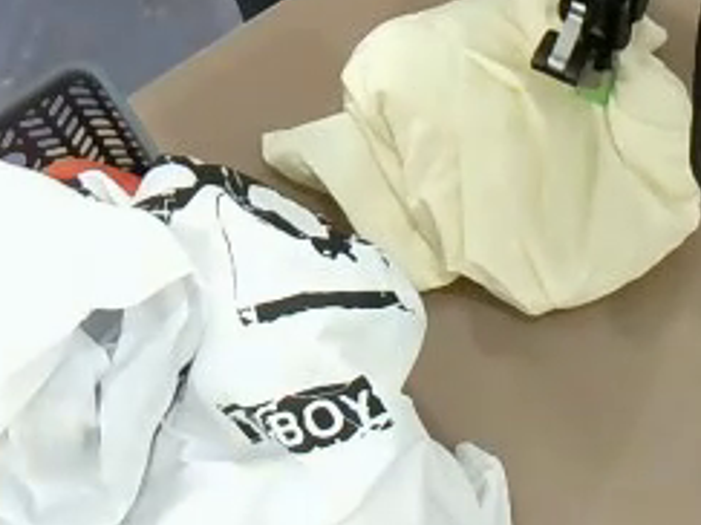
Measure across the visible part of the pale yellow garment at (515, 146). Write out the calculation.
True span ≈ 21.3 cm
Edges: (390, 21), (641, 272)
Span in pixels = √((641 - 390)² + (272 - 21)²) = 355 px
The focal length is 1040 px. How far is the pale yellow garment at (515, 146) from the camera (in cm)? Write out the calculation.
Depth = focal length · true span / span in pixels = 1040 · 21.3 / 355 = 62.4 cm
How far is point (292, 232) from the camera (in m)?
0.430
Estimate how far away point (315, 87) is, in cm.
68.8
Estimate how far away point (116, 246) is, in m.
0.422
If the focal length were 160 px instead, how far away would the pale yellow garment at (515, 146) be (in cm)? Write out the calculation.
Depth = focal length · true span / span in pixels = 160 · 21.3 / 355 = 9.6 cm
